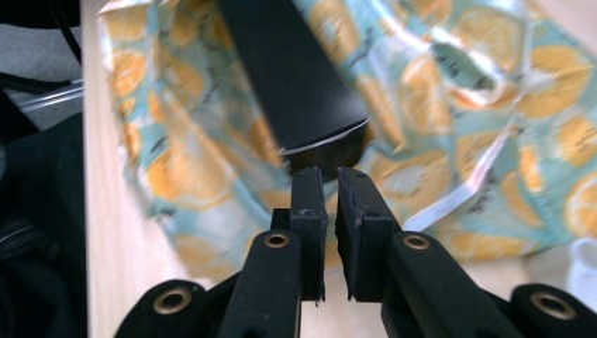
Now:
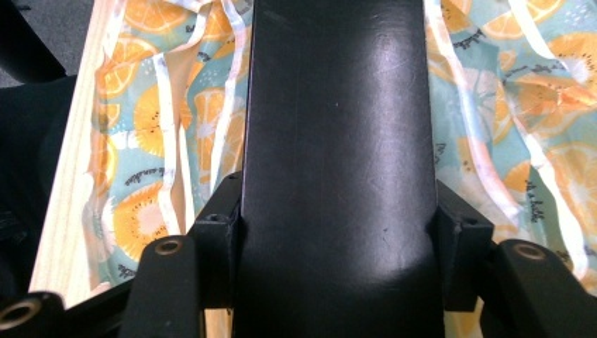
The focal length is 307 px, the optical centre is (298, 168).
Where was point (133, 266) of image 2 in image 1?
[173, 203]
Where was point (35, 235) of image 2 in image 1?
[70, 247]
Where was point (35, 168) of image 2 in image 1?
[57, 190]
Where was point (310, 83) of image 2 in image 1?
out of view
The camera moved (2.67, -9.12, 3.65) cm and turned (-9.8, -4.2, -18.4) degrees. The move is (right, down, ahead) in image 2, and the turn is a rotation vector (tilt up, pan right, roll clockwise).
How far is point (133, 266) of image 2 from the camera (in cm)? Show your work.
In image 1: (173, 203)
Lens distortion: small
With the camera's turn undone = (173, 203) rotated by (9.8, 4.2, 18.4) degrees = (201, 114)
Disparity in y = 114 - 266 = -152 px
Pixels from centre = 114 - 168 = -54 px
Depth = (focal length · move down - pixels from centre · move ahead) / disparity = (307 · (-9.12) - (-54) · 3.65) / (-152) = (-2799.84 - (-197.1)) / (-152) = -2602.74 / (-152) = 17.1 cm
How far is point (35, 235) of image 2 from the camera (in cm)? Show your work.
In image 1: (70, 247)
Lens distortion: small
With the camera's turn undone = (70, 247) rotated by (9.8, 4.2, 18.4) degrees = (100, 124)
Disparity in y = 124 - 235 = -111 px
Pixels from centre = 124 - 168 = -44 px
Depth = (focal length · move down - pixels from centre · move ahead) / disparity = (307 · (-9.12) - (-44) · 3.65) / (-111) = (-2799.84 - (-160.6)) / (-111) = -2639.24 / (-111) = 23.8 cm
